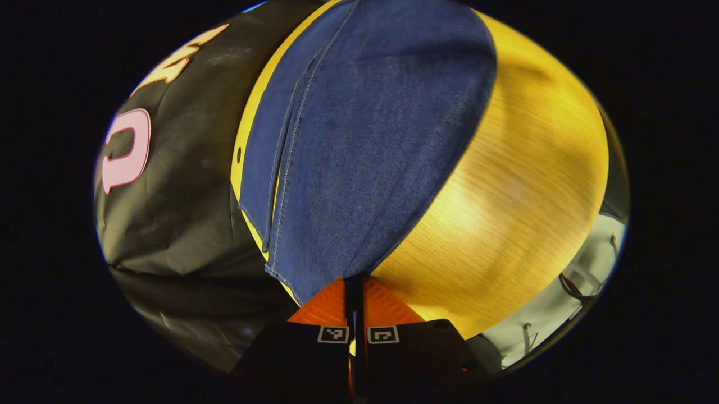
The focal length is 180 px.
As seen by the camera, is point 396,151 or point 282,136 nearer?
point 396,151

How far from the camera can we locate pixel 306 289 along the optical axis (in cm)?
20.2

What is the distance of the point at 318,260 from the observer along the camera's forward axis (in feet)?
0.59

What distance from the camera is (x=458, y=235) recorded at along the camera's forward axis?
8.8cm

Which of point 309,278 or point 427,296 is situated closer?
point 427,296

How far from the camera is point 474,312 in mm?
77

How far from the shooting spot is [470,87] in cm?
6.4

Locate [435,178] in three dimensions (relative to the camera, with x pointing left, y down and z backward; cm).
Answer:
(-4.3, -1.7, -9.5)

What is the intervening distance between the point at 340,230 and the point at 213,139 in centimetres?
61.3

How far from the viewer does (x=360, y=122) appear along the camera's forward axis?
0.413 feet

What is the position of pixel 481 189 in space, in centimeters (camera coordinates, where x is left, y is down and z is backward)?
(-6.4, -0.9, -7.8)

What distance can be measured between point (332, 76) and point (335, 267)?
0.729 ft

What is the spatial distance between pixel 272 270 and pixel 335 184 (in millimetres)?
233

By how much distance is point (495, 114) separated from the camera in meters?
0.06

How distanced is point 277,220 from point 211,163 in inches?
19.64

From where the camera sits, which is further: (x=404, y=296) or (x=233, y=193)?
(x=233, y=193)

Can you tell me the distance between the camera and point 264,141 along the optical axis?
26.2cm

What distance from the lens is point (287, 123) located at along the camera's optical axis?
0.20 m

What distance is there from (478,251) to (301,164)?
18.4cm

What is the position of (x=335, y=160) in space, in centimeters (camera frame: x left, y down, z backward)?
(2.0, -4.3, -14.8)

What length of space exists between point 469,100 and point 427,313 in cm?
15.7

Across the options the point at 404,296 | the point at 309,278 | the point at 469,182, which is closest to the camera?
the point at 469,182

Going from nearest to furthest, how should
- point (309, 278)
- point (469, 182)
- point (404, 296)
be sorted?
point (469, 182) < point (404, 296) < point (309, 278)
